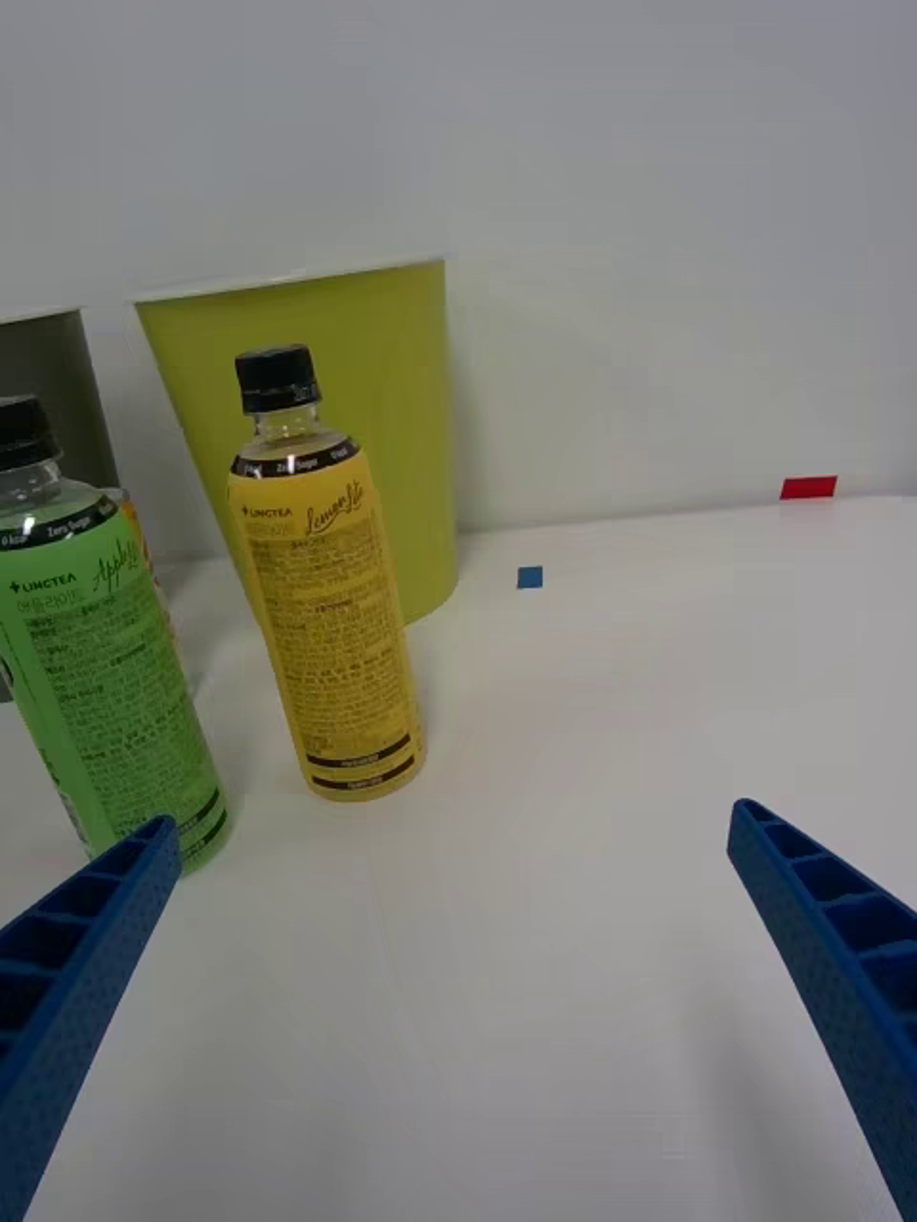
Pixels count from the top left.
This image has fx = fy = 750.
After rotating the image 360 degrees, is the yellow bottle at pixel (325, 611) on the left or right of the green bottle at pixel (104, 671)?
=> right
Turn the photo upside down with a half-turn. Is the green bottle at pixel (104, 671) then to the right or left of the yellow bottle at pixel (325, 611)?
=> right
